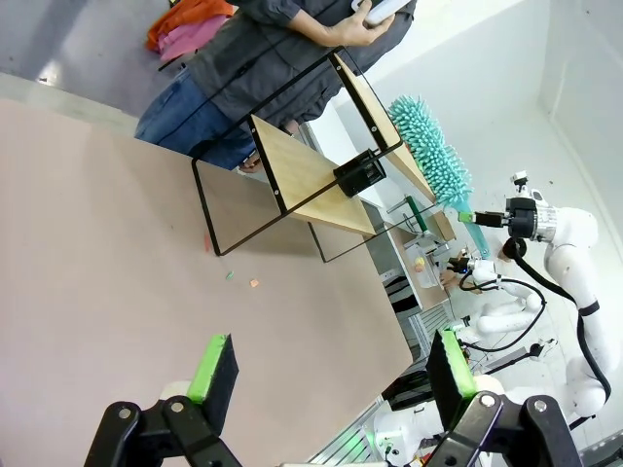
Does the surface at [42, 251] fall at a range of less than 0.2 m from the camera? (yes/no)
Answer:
No.
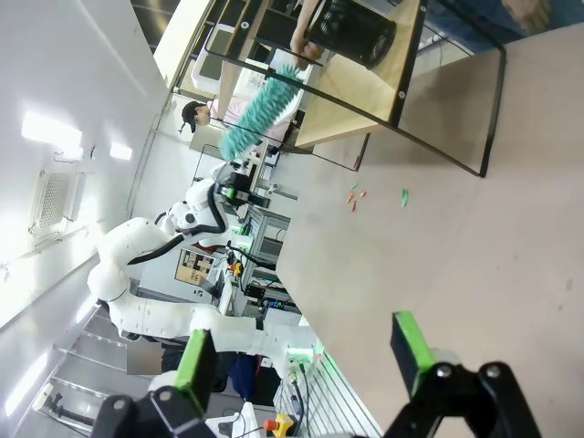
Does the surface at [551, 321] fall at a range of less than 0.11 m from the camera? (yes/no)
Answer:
No.
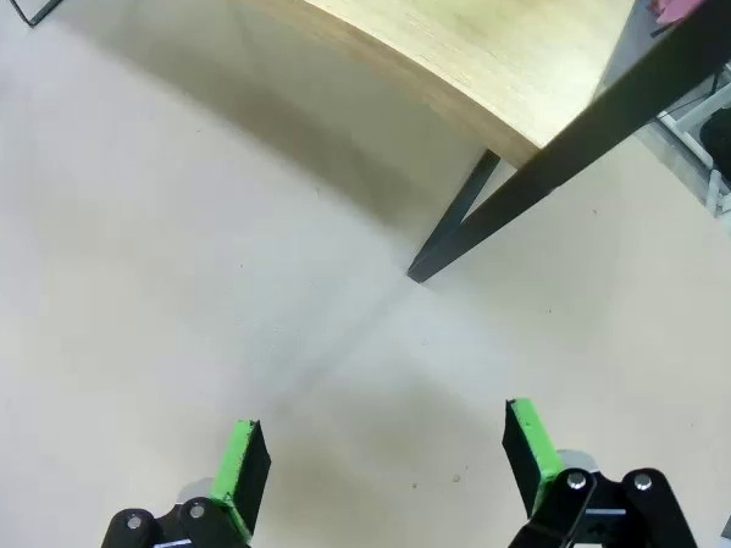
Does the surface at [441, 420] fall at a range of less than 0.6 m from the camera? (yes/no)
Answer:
Yes.
